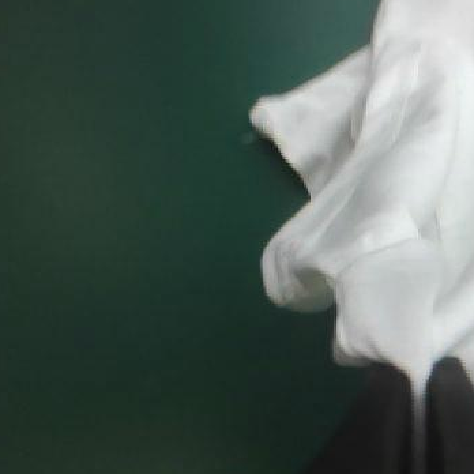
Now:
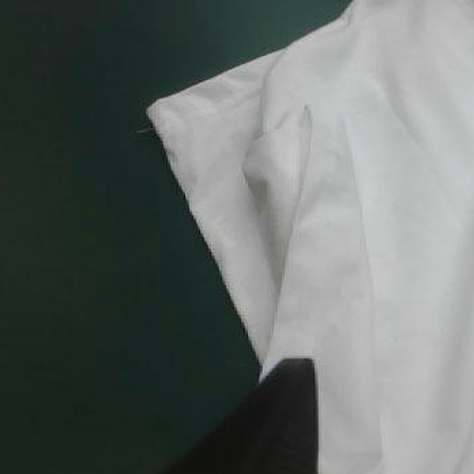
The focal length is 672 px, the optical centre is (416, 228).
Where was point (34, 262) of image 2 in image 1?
[76, 390]
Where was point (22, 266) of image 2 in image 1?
[61, 394]
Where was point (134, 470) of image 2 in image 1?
out of view
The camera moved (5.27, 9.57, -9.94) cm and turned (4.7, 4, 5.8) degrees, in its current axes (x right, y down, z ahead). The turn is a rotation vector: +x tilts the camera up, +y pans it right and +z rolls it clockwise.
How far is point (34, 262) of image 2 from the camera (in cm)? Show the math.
In image 1: (76, 390)
Lens distortion: too large to triangulate
Depth ≈ 39.2 cm
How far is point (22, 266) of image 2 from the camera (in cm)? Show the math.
In image 1: (61, 394)
Lens distortion: too large to triangulate
Depth ≈ 39.1 cm
